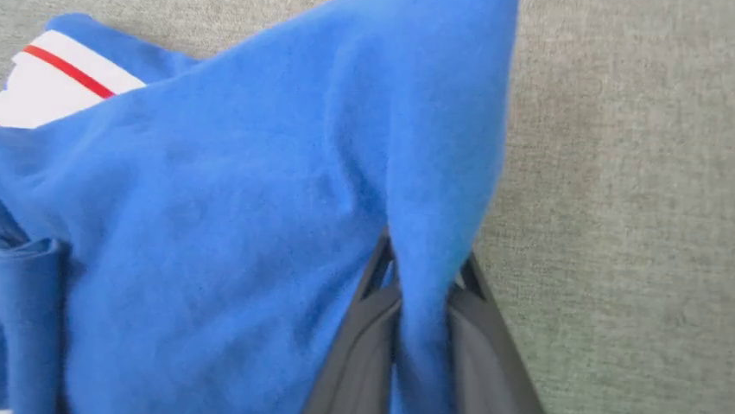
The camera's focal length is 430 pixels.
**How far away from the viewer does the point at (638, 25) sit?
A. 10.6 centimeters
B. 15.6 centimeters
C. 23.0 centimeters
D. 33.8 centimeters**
B.

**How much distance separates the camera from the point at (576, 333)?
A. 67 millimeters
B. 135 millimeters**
B.

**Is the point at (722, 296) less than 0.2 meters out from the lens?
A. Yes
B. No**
A.

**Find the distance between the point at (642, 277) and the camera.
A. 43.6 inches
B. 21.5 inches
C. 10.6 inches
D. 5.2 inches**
D.

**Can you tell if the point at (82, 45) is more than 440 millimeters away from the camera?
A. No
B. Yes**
A.

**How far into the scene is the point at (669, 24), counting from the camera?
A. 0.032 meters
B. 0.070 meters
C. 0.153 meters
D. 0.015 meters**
C.

